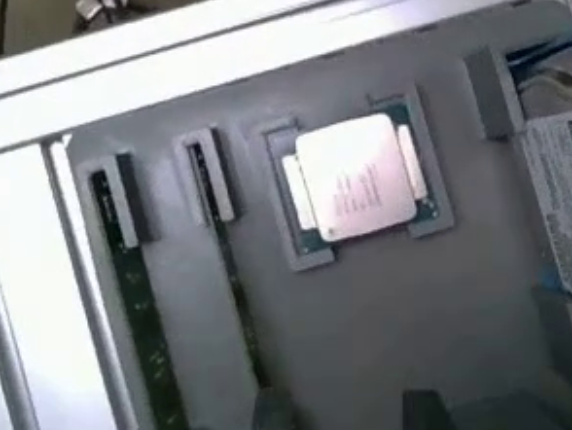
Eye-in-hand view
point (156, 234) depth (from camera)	11.9 in
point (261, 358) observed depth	12.0 in
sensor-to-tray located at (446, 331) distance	11.9 in
